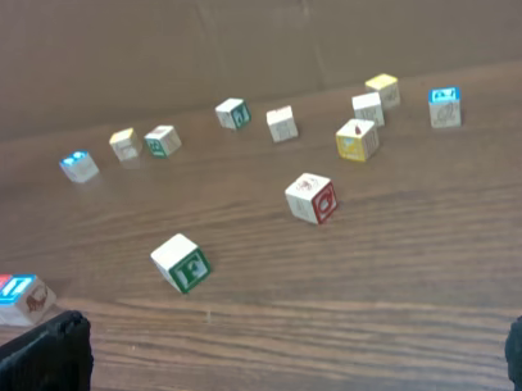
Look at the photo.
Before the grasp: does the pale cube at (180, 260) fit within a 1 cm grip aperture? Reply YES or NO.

NO

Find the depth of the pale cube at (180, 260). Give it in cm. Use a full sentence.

The estimated depth of the pale cube at (180, 260) from the camera is 32.0 cm.

